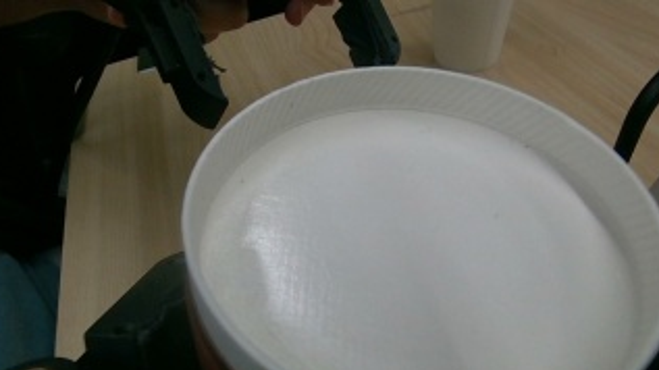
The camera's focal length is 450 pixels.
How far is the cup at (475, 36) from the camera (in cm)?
34.9
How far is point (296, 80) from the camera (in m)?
0.406
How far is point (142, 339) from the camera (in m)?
0.066
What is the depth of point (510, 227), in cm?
7.8
